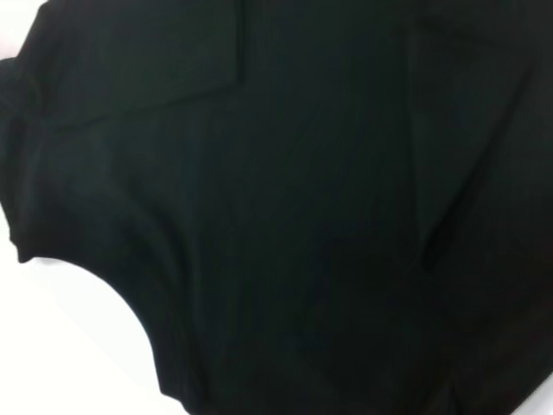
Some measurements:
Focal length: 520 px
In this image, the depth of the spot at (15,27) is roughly 44.6 centimeters.
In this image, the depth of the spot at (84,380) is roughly 31.8 centimeters.
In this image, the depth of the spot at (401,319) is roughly 23.1 centimeters.
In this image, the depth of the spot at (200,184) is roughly 30.4 centimeters.
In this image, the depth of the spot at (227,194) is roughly 29.3 centimeters.
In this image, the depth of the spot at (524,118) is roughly 22.2 centimeters.
